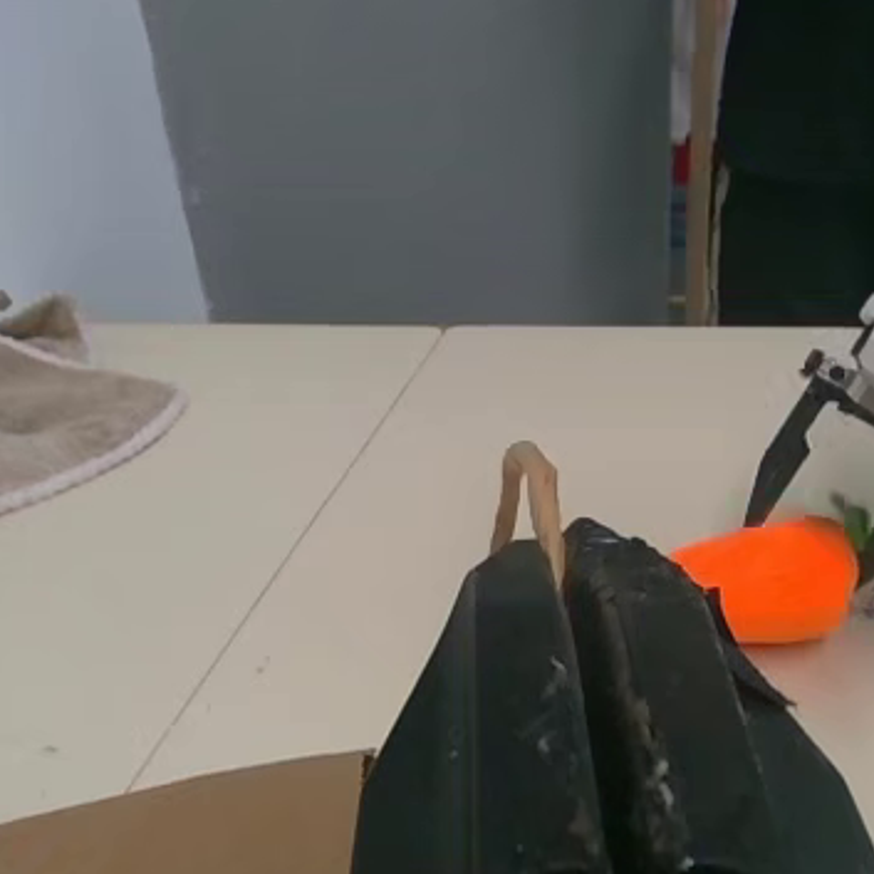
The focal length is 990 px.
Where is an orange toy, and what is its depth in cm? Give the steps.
Location: (788, 575)
Edges: (760, 528), (781, 642)
Apparent span = √((781 - 760)² + (642 - 528)²) = 116 px
Physical span ≈ 4.5 cm
Depth = focal length × physical span / apparent span = 990 × 4.5 / 116 = 38.4 cm
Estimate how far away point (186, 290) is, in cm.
102.0
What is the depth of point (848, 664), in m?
0.395
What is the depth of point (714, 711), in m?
0.064
